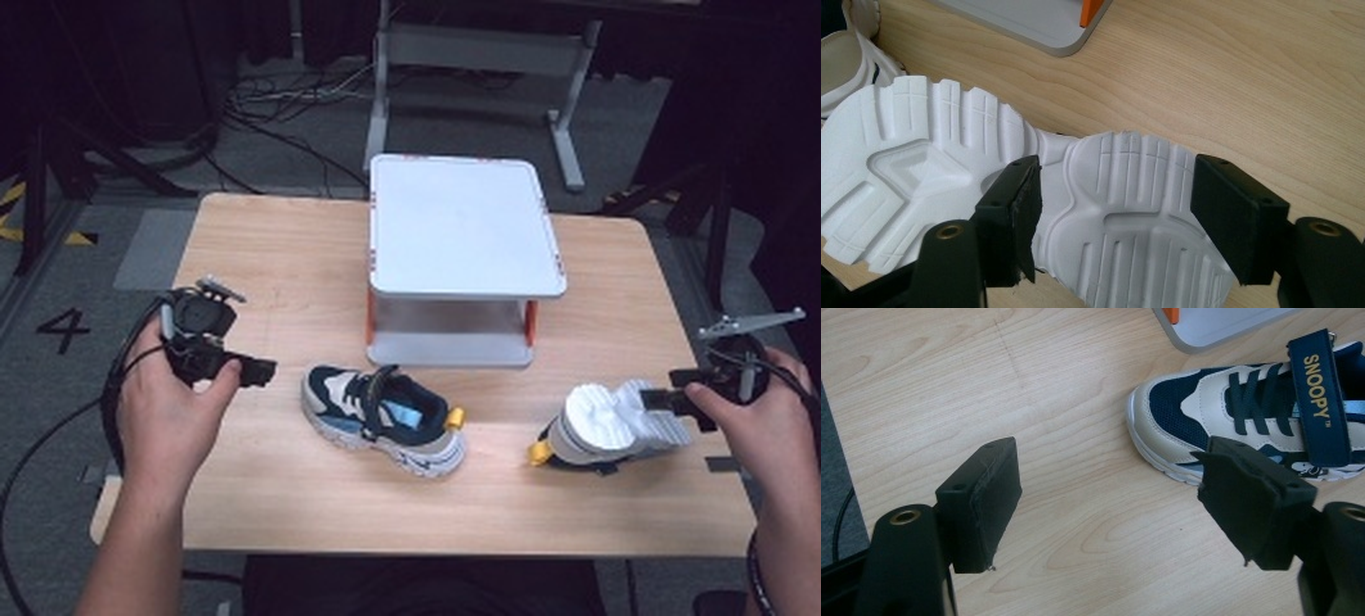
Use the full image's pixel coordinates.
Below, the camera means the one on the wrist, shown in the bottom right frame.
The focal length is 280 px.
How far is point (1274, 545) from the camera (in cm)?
7.5
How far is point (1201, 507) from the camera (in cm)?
23.9
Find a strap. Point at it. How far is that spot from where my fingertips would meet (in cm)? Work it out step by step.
Where the fingertips would meet: at (1105, 450), depth ≈ 10.8 cm
Strap: at (1320, 398), depth ≈ 16.5 cm
Forward = object depth - fingertip depth = 16.5 - 10.8 = 5.7 cm
Right of the fingertips ≈ 13.1 cm
Down from the fingertips ≈ -3.3 cm
Total distance = sqrt(forward^2 + right^2 + down^2) = sqrt(5.7^2 + 13.1^2 + (-3.3)^2) = 14.7 cm
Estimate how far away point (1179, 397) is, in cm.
20.3
